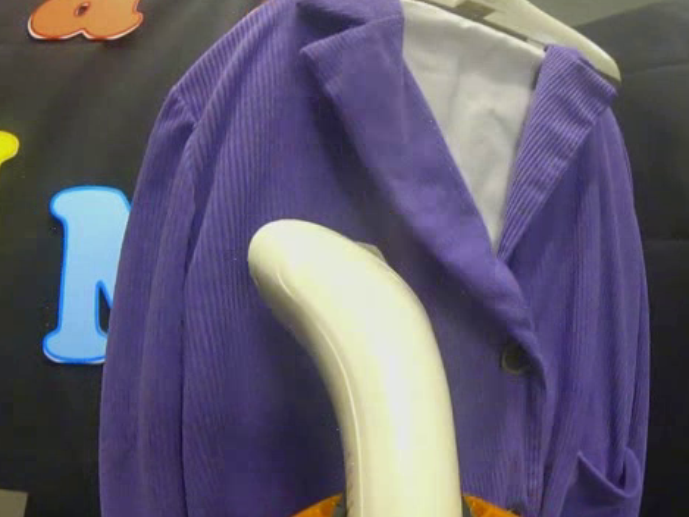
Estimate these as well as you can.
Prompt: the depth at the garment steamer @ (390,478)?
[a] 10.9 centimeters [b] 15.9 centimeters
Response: [a]

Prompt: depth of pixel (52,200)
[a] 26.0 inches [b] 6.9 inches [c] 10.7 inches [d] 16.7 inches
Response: [a]

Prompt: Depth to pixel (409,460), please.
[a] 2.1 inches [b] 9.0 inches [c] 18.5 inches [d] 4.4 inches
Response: [d]

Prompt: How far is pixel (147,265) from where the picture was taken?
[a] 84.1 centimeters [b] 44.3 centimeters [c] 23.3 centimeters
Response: [c]

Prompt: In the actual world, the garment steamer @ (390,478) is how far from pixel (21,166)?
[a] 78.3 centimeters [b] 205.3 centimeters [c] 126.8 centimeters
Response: [a]

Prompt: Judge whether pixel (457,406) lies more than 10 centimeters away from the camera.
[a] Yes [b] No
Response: [a]

